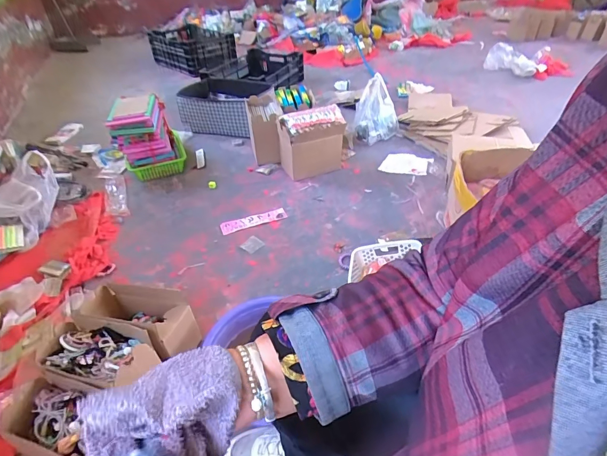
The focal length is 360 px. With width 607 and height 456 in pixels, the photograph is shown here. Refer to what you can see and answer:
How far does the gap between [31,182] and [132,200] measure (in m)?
0.34

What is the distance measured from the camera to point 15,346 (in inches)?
35.99

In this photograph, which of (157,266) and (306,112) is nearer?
(157,266)

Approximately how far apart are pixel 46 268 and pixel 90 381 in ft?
2.23

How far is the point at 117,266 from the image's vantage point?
115.5 centimetres

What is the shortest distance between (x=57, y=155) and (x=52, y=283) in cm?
94.4

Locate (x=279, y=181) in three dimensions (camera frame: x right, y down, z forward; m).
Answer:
(-0.101, -0.191, 1.503)

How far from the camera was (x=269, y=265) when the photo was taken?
111.7cm

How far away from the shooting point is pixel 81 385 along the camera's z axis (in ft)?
2.16

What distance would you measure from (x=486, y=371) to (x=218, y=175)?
1497 millimetres

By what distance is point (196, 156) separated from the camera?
1.69 meters

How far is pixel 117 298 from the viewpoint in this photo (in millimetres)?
872

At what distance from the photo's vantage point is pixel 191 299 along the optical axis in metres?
1.01

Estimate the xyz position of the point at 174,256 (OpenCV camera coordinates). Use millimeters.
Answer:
(-415, 92, 1167)

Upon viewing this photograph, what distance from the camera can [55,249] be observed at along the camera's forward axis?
124.6cm

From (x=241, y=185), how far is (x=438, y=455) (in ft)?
4.47

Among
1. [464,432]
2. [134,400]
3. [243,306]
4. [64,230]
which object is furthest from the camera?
[64,230]

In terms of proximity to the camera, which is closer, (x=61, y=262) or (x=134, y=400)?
(x=134, y=400)

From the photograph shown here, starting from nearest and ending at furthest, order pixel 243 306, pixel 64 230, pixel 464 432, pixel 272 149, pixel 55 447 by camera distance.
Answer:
pixel 464 432 < pixel 55 447 < pixel 243 306 < pixel 64 230 < pixel 272 149

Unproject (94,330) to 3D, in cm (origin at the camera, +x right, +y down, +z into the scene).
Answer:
(-43.1, 21.1, 74.5)

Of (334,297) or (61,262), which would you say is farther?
(61,262)

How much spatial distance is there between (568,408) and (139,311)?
913 mm

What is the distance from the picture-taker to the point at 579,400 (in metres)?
0.14
